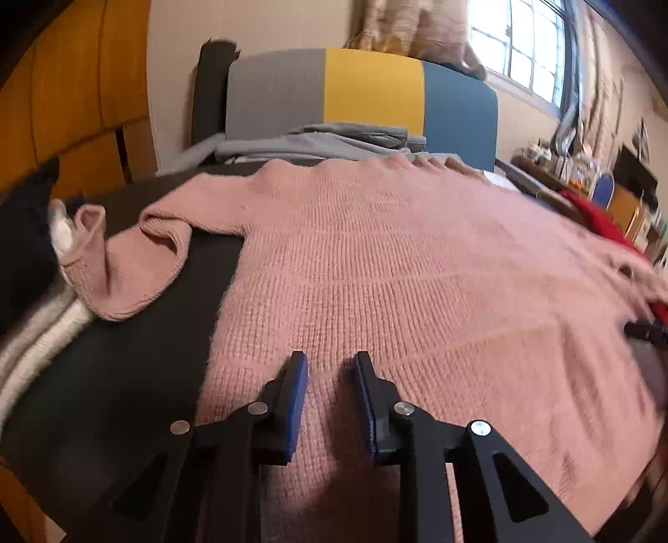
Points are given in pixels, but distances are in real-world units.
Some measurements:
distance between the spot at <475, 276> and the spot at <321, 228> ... 13.2 cm
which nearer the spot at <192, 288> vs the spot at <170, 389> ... The spot at <170, 389>
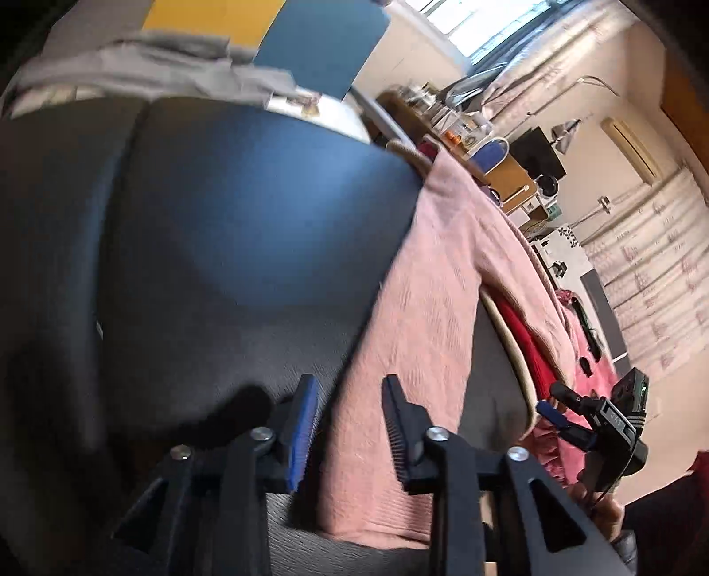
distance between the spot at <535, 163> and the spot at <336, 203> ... 258.6 cm
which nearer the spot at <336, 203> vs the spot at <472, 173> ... The spot at <336, 203>
